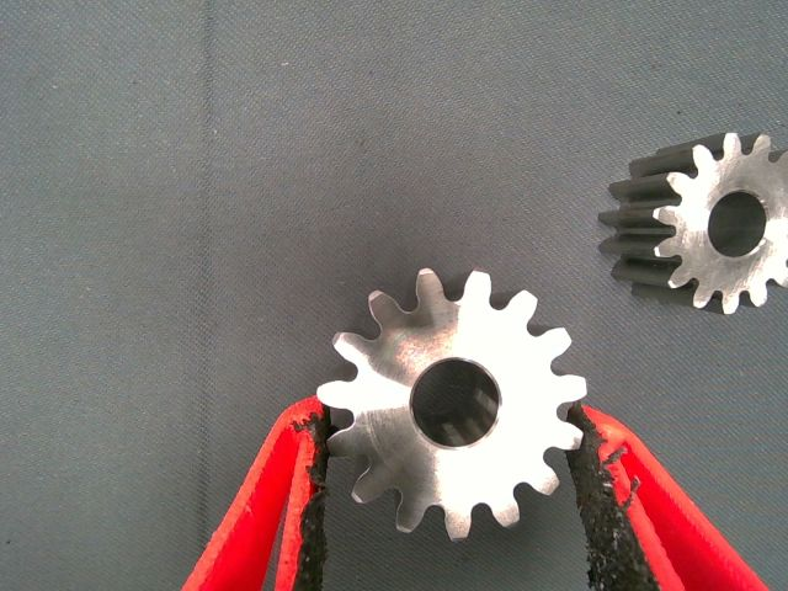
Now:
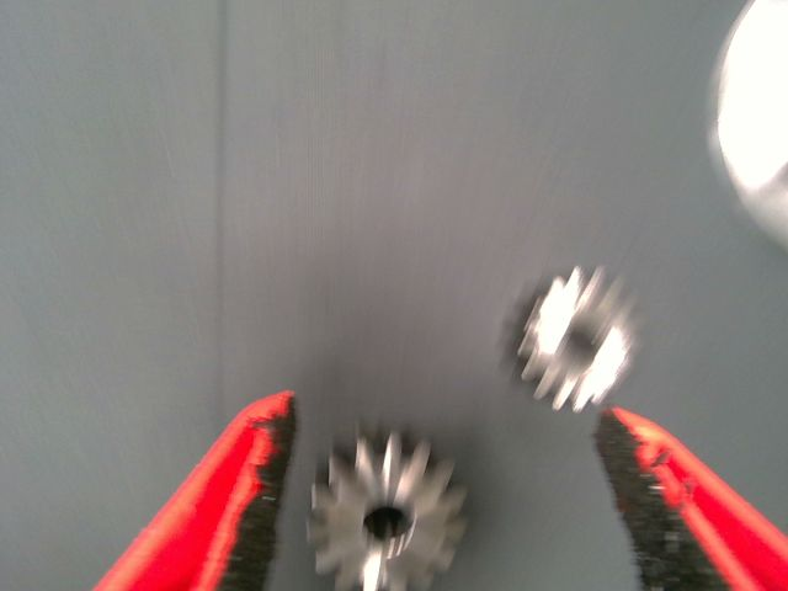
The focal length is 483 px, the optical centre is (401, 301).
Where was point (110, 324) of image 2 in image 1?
[33, 150]
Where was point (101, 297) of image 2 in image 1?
[17, 107]
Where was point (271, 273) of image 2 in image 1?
[277, 90]
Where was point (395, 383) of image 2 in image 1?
[450, 269]
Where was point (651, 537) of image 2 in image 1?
on the gripper
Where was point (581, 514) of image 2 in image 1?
[682, 465]
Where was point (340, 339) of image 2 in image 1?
[374, 198]
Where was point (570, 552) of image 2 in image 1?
hidden
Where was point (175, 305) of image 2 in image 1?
[131, 129]
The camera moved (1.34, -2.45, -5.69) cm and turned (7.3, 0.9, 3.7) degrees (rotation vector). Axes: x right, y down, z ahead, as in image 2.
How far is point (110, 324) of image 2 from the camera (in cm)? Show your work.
In image 1: (33, 150)
Lens distortion: small
With the camera's turn undone = (33, 150) rotated by (-7.3, -0.9, -3.7) degrees = (24, 237)
Shift in y = 237 - 324 = -87 px
Pixels from centre = 237 - 301 = -64 px
Depth = (focal length * move down - pixels from centre * move ahead) / shift = (483 * (-2.45) - (-64) * (-5.69)) / (-87) = (-1183.35 - 364.16) / (-87) = -1547.51 / (-87) = 17.8 cm
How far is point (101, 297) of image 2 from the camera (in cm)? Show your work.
In image 1: (17, 107)
Lens distortion: small
With the camera's turn undone = (17, 107) rotated by (-7.3, -0.9, -3.7) degrees = (10, 198)
Shift in y = 198 - 297 = -99 px
Pixels from centre = 198 - 301 = -103 px
Depth = (focal length * move down - pixels from centre * move ahead) / shift = (483 * (-2.45) - (-103) * (-5.69)) / (-99) = (-1183.35 - 586.07) / (-99) = -1769.42 / (-99) = 17.9 cm
